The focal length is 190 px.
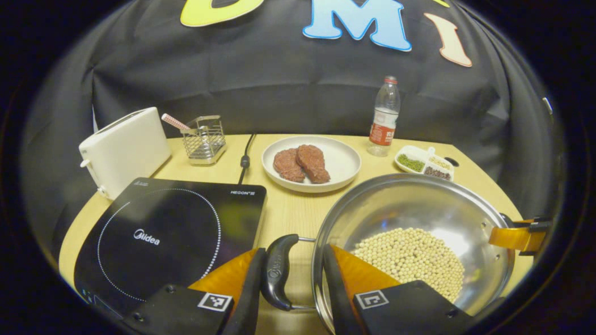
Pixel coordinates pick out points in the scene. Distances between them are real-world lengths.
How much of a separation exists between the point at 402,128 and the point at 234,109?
1.913ft

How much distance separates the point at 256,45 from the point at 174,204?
503 mm

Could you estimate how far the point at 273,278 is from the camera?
4.18 inches

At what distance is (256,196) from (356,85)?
1.556 feet

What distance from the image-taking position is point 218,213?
0.663 feet

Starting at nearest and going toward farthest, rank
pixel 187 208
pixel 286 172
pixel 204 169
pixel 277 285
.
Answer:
pixel 277 285 → pixel 187 208 → pixel 286 172 → pixel 204 169

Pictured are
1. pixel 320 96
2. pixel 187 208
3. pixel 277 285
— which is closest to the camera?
pixel 277 285

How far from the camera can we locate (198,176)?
0.37 meters

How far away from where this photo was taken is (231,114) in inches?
20.99

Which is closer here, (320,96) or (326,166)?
(326,166)

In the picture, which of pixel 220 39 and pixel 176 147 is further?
pixel 176 147

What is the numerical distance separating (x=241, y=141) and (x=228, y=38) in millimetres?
382

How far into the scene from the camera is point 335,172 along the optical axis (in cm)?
38.0

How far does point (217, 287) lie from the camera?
75mm

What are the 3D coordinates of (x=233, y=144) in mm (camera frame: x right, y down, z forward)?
(-193, -78, 514)

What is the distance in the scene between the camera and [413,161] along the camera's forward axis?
0.41 metres

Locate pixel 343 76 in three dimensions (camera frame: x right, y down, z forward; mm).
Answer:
(138, -309, 467)

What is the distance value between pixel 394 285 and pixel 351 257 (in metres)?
0.05

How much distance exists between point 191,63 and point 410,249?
28.61 inches

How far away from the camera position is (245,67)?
441mm

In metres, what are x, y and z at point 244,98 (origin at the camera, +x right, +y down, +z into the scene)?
(-0.163, -0.242, 0.503)

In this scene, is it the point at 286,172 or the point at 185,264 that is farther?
the point at 286,172

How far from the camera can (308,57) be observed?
43.3 cm
